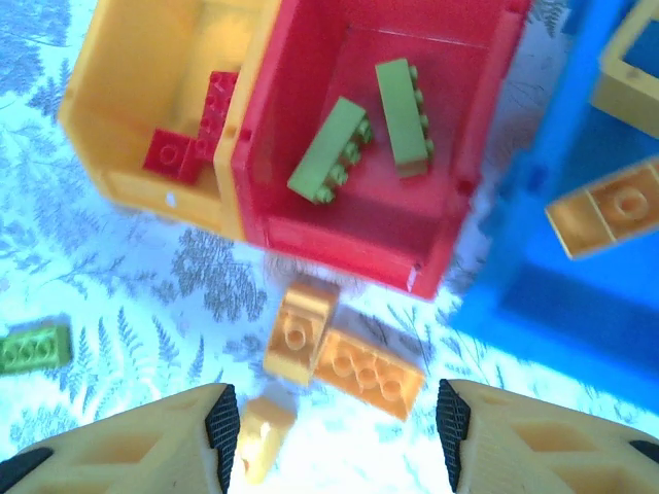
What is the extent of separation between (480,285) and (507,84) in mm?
164

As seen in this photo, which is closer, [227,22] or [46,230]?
[227,22]

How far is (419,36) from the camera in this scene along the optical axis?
0.882 feet

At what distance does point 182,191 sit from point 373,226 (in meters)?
0.12

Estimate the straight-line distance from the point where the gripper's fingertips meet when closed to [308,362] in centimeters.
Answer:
15.9

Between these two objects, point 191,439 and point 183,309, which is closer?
point 191,439

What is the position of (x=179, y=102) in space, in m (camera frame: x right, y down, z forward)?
(-0.118, -0.111, 0.308)

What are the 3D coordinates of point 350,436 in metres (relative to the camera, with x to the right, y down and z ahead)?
(0.012, 0.123, 0.259)

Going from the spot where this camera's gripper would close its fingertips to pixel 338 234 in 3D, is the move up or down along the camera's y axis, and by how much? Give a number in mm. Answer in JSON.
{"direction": "up", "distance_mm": 43}

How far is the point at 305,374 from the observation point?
248 millimetres

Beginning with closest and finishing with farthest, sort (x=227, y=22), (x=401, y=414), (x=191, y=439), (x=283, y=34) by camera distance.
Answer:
(x=191, y=439), (x=283, y=34), (x=401, y=414), (x=227, y=22)

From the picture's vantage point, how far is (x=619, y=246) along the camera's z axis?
23.2 cm

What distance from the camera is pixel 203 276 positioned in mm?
294

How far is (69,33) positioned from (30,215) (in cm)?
16.1

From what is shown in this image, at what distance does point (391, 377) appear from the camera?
237 millimetres

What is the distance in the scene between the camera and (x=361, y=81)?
0.28 metres

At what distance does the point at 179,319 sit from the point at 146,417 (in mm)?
237

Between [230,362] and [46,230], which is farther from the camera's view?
[46,230]

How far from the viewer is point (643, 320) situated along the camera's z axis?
0.23 meters

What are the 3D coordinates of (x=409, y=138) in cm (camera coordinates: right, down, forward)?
(4.5, -6.3, 23.4)

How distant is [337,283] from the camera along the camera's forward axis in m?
0.27

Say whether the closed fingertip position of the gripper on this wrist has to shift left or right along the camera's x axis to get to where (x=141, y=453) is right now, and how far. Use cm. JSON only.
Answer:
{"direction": "left", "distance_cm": 3.5}

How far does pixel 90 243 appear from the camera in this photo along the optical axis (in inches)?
12.57

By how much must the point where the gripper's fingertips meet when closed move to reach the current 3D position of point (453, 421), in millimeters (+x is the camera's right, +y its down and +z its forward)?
(24, 1, -10)

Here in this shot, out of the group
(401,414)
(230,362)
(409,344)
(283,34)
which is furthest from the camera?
(230,362)

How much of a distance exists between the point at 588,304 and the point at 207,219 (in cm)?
23.7

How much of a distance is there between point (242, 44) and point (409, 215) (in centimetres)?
18.1
